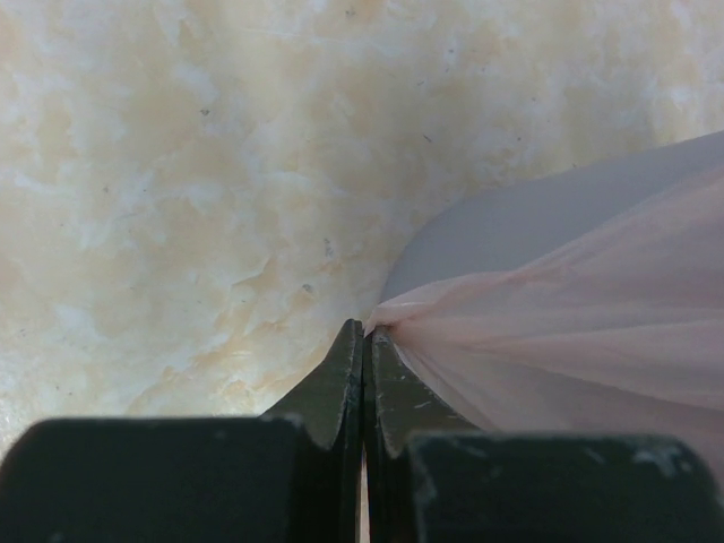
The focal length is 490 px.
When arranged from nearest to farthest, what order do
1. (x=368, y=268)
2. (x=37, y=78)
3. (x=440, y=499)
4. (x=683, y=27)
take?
(x=440, y=499) < (x=37, y=78) < (x=368, y=268) < (x=683, y=27)

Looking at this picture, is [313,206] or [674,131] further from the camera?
[674,131]

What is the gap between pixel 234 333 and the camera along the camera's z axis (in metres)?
0.270

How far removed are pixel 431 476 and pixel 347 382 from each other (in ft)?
0.215

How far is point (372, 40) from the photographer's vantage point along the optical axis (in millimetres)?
282

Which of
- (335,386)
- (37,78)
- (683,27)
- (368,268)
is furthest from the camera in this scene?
(683,27)

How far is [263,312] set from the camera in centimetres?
27.4

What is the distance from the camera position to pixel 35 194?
0.234m

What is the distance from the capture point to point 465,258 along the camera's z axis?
9.52 inches

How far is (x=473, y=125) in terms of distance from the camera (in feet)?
1.011

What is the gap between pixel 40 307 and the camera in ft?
0.781

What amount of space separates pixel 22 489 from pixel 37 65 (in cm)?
26.4

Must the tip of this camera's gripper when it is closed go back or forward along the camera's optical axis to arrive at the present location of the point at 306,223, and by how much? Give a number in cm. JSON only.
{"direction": "forward", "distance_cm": 12.9}

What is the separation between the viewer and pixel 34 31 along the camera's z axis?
22.9cm

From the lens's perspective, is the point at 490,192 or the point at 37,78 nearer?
the point at 37,78

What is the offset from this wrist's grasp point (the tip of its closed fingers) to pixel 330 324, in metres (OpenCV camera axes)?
(-0.019, 0.012, 0.138)

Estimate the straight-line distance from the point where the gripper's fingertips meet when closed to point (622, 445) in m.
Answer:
0.118

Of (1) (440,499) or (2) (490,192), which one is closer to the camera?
(1) (440,499)

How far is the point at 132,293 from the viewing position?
0.251 metres

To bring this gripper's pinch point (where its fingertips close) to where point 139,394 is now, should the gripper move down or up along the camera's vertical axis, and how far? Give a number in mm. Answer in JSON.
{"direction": "down", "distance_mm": 45}

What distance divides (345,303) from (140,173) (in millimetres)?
131

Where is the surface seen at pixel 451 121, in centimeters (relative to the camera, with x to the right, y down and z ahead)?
(5.6, -9.3, 30.3)

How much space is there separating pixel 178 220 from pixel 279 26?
11.9 cm

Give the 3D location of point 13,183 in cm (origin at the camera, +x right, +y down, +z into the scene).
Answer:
(-16.6, -4.2, 23.0)

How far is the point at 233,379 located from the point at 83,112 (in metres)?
0.156

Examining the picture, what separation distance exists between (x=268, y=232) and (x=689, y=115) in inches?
12.99

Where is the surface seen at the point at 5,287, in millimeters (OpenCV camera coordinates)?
(-171, 8, 233)
